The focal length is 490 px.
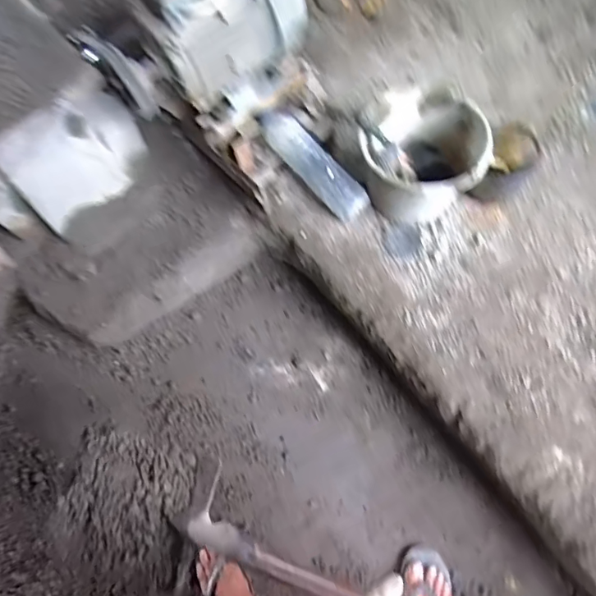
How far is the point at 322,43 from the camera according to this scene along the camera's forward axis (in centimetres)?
129.0

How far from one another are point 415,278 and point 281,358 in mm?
381

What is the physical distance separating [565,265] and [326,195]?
54.3cm

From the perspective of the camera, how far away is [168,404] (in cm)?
117.4

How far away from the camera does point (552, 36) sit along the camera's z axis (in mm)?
1231

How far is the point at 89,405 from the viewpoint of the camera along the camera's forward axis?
1178mm

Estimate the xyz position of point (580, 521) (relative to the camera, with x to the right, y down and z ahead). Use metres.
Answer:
(0.511, 0.404, 0.881)

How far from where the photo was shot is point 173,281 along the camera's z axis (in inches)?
46.16

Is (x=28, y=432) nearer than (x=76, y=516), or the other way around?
(x=76, y=516)

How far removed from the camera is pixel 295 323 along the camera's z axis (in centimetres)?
122.8

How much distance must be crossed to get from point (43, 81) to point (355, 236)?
2.254 ft

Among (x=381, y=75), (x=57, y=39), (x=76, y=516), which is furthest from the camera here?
(x=381, y=75)

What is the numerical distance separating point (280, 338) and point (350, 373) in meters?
0.193

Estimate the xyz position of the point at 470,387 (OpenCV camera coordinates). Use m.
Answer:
(0.343, 0.179, 0.970)

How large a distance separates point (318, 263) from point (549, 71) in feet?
2.547

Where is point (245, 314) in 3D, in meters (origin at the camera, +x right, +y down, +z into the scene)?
(-0.135, 0.041, 1.248)

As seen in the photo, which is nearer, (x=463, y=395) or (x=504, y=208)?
(x=463, y=395)

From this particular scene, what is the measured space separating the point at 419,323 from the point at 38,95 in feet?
2.811

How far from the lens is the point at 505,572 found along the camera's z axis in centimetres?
102.4

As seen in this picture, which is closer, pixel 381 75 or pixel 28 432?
pixel 28 432

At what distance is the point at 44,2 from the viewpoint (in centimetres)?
141.0

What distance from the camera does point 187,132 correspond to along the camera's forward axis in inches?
46.48

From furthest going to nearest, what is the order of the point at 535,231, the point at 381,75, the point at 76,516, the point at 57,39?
the point at 381,75 → the point at 535,231 → the point at 57,39 → the point at 76,516
